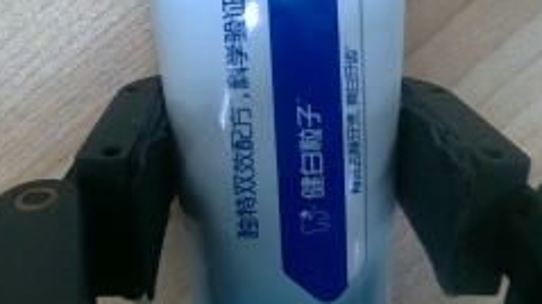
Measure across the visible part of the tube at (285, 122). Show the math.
True span ≈ 3.5 cm
Opposite edges: (173, 122), (395, 122)
Apparent span = 395 − 173 = 222 px
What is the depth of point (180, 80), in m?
0.07
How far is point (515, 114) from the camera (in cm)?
10.7
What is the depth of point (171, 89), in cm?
7.7
